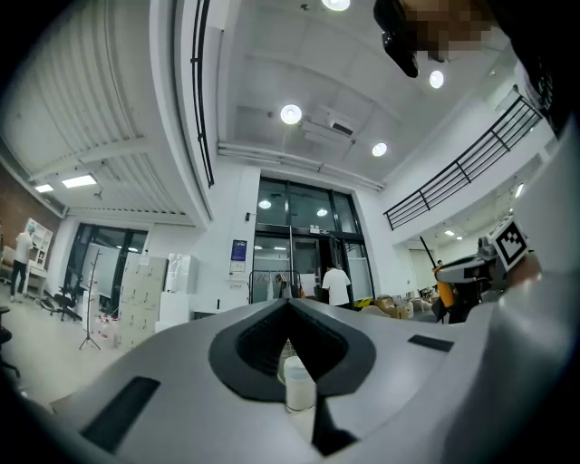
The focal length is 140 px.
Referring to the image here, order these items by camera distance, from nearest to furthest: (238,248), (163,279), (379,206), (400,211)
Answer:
(163,279), (238,248), (400,211), (379,206)

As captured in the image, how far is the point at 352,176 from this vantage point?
4.50 metres

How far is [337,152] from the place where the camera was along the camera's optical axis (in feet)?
14.02

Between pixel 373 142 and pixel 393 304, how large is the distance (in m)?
5.15

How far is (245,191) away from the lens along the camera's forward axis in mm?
3405

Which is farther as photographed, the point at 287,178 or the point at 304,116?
the point at 287,178

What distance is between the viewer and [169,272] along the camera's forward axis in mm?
1866

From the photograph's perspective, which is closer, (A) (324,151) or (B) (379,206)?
(A) (324,151)

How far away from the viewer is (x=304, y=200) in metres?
4.33

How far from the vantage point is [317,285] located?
323.6 centimetres

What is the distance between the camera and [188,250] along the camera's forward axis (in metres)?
2.42

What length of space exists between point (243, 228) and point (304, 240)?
1593 millimetres

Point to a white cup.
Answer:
(296, 385)

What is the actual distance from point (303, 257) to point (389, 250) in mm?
3205

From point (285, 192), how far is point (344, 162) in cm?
261.7

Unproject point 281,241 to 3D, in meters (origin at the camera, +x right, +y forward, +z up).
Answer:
(-0.112, 3.438, -0.224)

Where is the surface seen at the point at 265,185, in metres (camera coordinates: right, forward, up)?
(-0.642, 4.086, 1.473)

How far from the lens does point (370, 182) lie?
15.536ft
